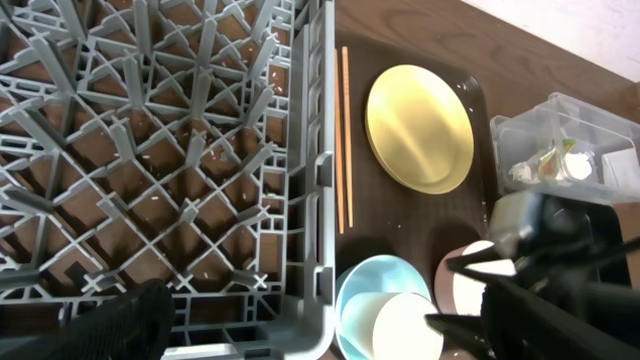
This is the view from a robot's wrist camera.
Question: Which is nearer to us in this shot, the point at (312, 184) or the point at (486, 112)?
Answer: The point at (312, 184).

Question: I want the one farther from the camera, the point at (1, 292) or the point at (596, 83).
Answer: The point at (596, 83).

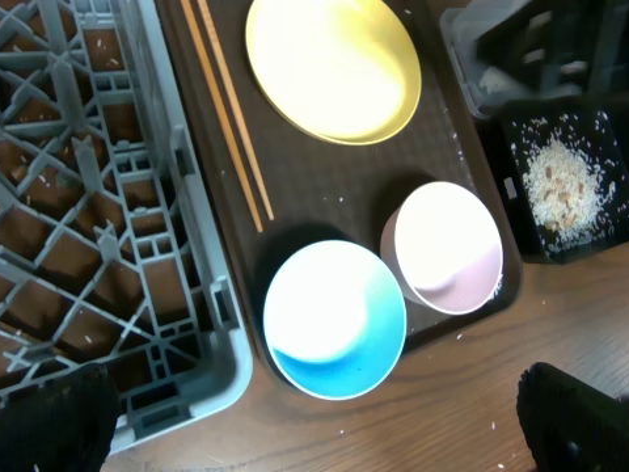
Question: Which is nearer to us in this shot, the point at (236, 160) or the point at (417, 123)?
Answer: The point at (236, 160).

Question: I want the one farther from the camera, the point at (606, 37) or the point at (19, 424).
Answer: The point at (606, 37).

